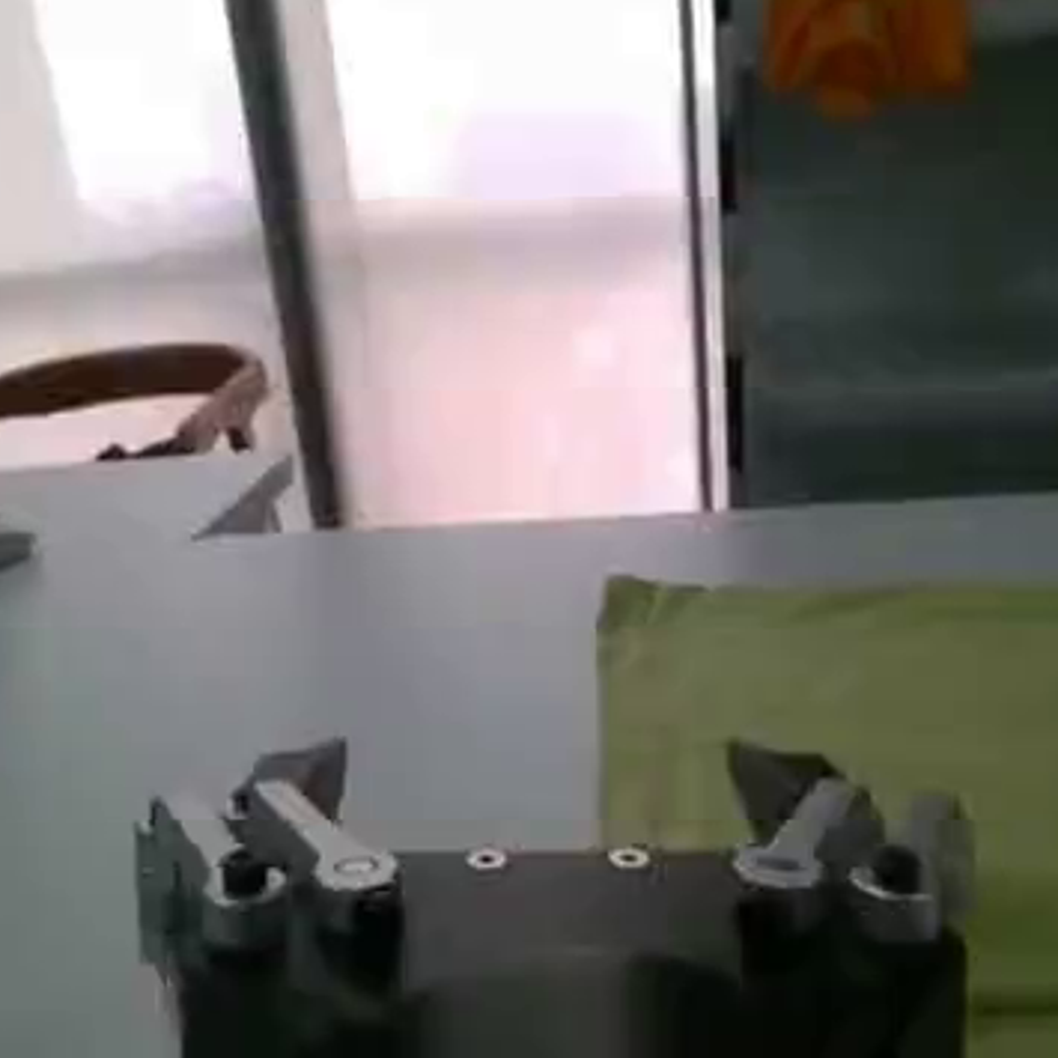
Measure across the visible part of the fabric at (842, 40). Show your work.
Real span ≈ 18.2 cm
Edges: (767, 40), (970, 40)
Span in pixels = 970 − 767 = 203 px
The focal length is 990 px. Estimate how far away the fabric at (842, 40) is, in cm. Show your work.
Depth = focal length × real span / span in pixels = 990 × 18.2 / 203 = 88.8 cm
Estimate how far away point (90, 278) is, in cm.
179.7
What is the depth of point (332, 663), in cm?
42.4
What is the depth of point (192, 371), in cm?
170.7
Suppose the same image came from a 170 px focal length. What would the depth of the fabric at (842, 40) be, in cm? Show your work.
Depth = focal length × real span / span in pixels = 170 × 18.2 / 203 = 15.2 cm
